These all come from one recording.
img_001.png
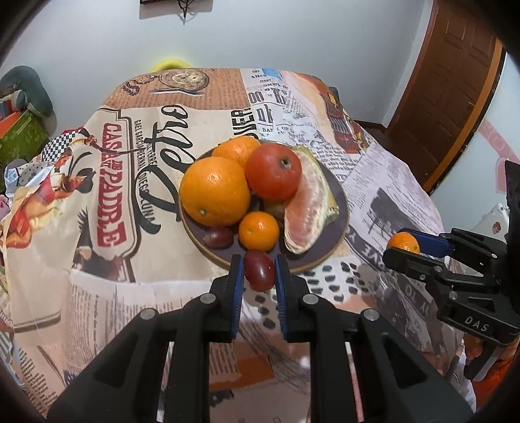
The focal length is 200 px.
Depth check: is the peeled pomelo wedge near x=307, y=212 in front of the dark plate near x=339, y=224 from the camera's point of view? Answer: Yes.
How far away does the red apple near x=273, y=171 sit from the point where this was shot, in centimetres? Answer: ~15.3cm.
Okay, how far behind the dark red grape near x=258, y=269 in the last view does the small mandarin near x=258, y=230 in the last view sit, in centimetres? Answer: ~5.4cm.
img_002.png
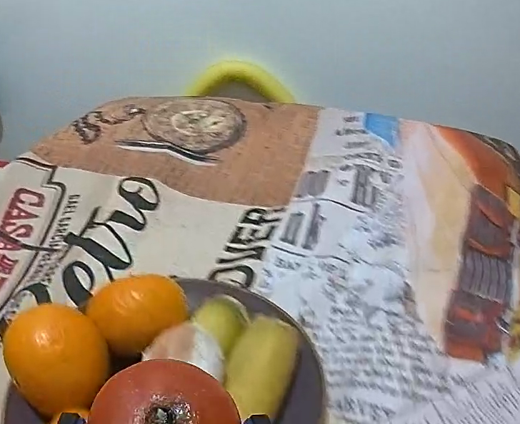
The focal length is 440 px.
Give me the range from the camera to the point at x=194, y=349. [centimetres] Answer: ~20.2cm.
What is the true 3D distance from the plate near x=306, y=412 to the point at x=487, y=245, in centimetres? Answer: ~26.6cm.
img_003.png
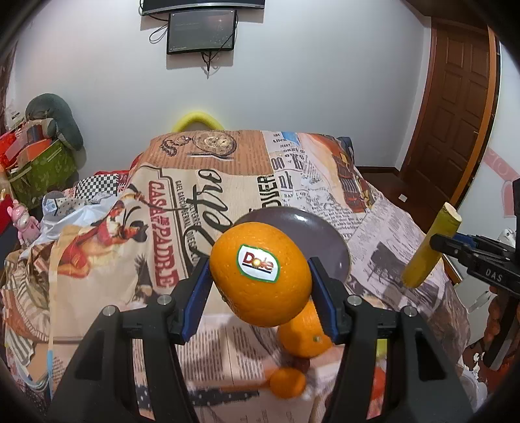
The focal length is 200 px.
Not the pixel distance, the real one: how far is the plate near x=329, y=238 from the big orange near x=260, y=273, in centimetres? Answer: ~26.9cm.
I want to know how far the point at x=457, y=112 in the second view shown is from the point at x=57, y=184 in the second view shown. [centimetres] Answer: ~117.7cm.
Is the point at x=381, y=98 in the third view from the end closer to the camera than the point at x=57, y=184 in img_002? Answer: No.
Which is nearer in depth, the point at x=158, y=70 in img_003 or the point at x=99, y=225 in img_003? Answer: The point at x=99, y=225 in img_003.
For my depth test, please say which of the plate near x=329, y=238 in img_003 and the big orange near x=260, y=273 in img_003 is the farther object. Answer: The plate.
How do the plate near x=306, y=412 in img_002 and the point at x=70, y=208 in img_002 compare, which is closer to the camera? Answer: The plate near x=306, y=412 in img_002.
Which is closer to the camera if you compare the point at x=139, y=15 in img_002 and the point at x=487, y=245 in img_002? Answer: The point at x=487, y=245 in img_002.
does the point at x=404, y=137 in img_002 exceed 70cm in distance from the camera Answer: No.
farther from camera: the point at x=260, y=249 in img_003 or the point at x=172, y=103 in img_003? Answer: The point at x=172, y=103 in img_003.
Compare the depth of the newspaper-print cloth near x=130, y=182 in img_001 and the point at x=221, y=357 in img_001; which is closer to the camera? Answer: The point at x=221, y=357 in img_001.
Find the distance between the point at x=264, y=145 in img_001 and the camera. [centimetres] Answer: ~16.1cm.
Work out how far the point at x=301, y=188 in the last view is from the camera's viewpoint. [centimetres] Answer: ~45.3cm.
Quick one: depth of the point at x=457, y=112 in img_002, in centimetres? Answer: ~124.6cm.
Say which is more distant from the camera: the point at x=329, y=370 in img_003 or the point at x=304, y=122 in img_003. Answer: The point at x=304, y=122 in img_003.
